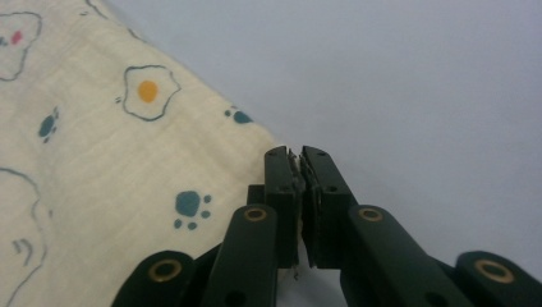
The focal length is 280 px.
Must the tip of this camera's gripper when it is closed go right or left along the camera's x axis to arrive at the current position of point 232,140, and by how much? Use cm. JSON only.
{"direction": "left", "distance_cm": 2.8}

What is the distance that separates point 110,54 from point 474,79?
22.0 centimetres

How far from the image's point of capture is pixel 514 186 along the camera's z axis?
0.118 meters

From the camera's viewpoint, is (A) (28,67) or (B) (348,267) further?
(A) (28,67)

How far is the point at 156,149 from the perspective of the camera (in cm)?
14.7

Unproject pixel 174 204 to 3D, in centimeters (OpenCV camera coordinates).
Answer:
(-4.3, 2.3, 12.4)

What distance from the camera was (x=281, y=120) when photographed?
0.150m

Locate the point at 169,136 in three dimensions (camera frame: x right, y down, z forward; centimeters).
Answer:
(-5.5, -0.9, 15.1)

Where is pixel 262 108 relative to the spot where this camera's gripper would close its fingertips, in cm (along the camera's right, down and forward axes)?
(-1.3, -3.2, 4.3)

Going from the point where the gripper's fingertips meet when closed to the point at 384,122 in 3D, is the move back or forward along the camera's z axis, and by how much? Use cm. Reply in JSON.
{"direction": "forward", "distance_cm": 2.8}

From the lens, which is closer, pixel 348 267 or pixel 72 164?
pixel 348 267

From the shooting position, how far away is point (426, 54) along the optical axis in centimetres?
15.5

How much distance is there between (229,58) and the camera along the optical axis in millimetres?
171

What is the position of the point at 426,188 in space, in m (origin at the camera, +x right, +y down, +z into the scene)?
(0.070, 0.016, 0.124)

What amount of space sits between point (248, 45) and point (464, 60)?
0.402 ft

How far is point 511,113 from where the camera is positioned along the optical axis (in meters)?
0.133

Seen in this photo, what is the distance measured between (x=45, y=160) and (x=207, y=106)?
0.097 metres

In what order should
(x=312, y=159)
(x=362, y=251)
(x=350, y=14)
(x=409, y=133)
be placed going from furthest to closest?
1. (x=350, y=14)
2. (x=409, y=133)
3. (x=312, y=159)
4. (x=362, y=251)

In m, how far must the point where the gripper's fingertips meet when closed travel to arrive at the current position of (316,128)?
0.041

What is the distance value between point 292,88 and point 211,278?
0.405 feet

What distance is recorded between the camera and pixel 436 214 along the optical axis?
0.119 m

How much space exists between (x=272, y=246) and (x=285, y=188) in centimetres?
2.2

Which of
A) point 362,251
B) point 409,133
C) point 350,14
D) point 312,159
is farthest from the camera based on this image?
point 350,14

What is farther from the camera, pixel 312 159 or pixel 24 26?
pixel 24 26

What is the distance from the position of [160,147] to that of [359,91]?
0.364 feet

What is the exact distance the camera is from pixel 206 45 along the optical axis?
0.580 ft

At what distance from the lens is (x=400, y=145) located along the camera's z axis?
5.28 inches
